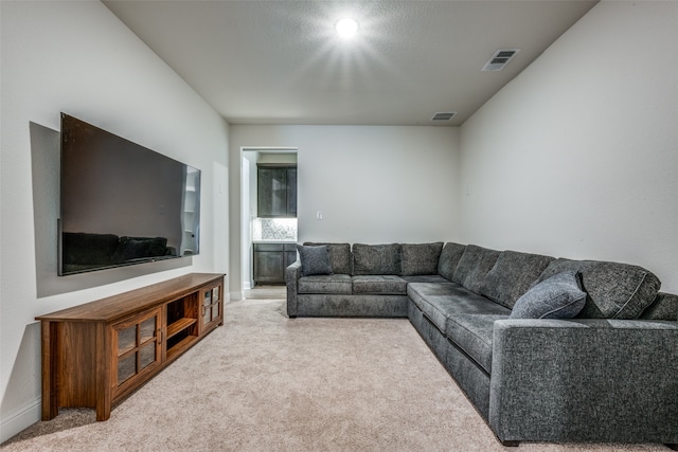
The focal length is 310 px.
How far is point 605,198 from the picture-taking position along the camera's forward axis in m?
2.13

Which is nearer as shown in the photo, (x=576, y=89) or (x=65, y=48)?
(x=65, y=48)

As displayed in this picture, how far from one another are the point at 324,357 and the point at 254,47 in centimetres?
277

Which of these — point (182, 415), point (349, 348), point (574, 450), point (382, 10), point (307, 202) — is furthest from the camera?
point (307, 202)

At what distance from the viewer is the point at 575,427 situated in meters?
1.55

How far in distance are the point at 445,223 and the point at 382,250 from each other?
1185 mm

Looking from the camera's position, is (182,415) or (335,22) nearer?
(182,415)

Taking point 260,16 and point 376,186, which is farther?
point 376,186

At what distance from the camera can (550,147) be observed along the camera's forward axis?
271 cm

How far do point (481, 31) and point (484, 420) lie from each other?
9.15 feet

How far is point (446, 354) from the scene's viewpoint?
7.85 feet

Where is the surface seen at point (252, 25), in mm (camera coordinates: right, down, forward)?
(-675, -1565, 2389)

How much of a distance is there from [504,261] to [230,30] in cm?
311

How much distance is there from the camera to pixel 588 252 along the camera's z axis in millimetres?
2279

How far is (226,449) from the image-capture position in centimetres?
155

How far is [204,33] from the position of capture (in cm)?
249

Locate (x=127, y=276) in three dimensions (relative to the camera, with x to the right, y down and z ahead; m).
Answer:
(-1.70, 0.41, 2.46)

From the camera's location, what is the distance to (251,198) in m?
5.75

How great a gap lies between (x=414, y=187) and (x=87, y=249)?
4.09 m

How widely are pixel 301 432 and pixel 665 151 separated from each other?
2.59 meters

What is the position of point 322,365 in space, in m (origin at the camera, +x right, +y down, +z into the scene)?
(-0.13, 1.14, 2.49)

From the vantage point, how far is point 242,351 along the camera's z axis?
9.07 feet

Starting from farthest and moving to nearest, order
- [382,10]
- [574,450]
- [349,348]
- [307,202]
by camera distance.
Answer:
[307,202], [349,348], [382,10], [574,450]
